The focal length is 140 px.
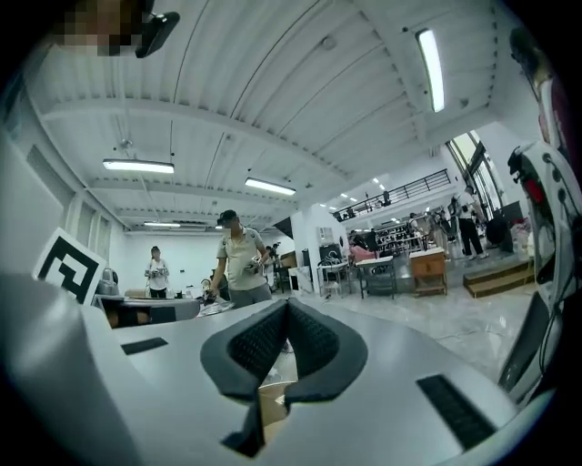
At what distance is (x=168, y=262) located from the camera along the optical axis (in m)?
4.135

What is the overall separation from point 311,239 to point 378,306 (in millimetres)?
2620

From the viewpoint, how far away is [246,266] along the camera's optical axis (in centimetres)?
128.7

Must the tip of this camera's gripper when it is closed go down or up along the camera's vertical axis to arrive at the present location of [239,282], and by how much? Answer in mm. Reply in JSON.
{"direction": "down", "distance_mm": 466}

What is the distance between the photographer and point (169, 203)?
10.329ft

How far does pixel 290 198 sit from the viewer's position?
4.296 m

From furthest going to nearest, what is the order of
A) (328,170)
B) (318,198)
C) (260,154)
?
1. (318,198)
2. (328,170)
3. (260,154)

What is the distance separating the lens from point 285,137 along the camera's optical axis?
1973 millimetres

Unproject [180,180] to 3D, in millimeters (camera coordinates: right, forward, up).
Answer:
(-2332, 2412, 1057)

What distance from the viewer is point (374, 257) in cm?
321.4

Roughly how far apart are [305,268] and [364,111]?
387.3 centimetres

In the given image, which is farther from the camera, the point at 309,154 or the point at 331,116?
the point at 309,154

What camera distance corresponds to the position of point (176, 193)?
2467 mm

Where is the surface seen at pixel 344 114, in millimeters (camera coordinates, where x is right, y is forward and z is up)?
(787, 1589, 1685)

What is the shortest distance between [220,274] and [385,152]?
3.712 meters

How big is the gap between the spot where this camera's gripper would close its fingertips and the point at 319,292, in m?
4.020

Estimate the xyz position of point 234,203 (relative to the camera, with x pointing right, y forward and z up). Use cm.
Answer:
(-168.3, 397.7, 81.0)

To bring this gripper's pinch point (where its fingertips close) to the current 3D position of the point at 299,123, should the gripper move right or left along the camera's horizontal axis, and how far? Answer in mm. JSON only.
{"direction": "right", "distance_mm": 147}

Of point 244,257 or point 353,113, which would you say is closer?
point 244,257

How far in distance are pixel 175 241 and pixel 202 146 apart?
4375 mm

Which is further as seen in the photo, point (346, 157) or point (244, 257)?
point (346, 157)

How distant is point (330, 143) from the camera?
2.193 m

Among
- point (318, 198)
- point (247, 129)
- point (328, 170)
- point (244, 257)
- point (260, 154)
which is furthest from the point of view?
point (318, 198)

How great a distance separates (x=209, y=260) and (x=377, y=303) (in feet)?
18.344

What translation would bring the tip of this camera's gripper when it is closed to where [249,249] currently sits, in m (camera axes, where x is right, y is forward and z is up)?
(-0.401, 1.258, -0.145)

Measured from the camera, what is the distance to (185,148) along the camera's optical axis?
1.705 meters

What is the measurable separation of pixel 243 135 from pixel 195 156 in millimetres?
1050
